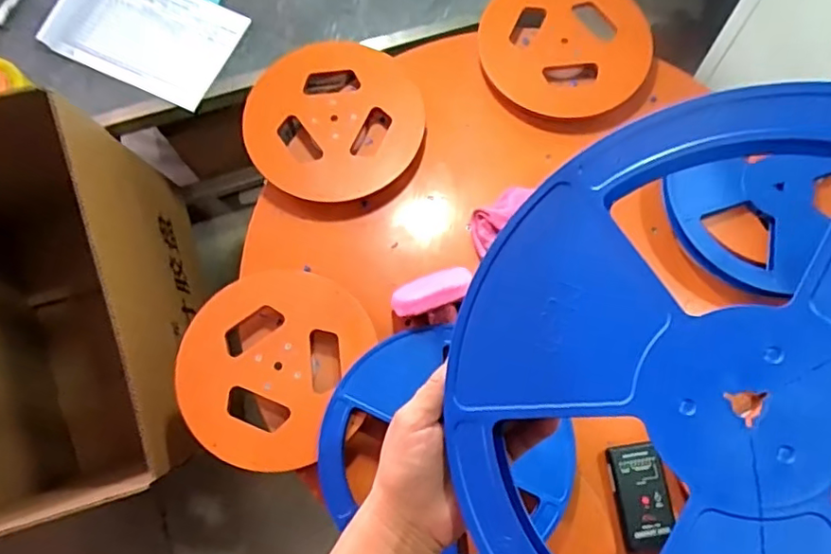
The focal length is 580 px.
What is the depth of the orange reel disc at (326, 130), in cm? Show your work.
Endpoints: (242, 121), (425, 121)
Actual size ≈ 28.5 cm
Size in the image = 425 - 242 = 183 px
Depth = focal length × actual size / size in the image = 580 × 28.5 / 183 = 90.3 cm
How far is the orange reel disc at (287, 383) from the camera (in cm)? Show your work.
Endpoints: (320, 275), (223, 462)
Actual size ≈ 29.5 cm
Size in the image = √((320 - 223)² + (462 - 275)²) = 211 px
Depth = focal length × actual size / size in the image = 580 × 29.5 / 211 = 81.1 cm
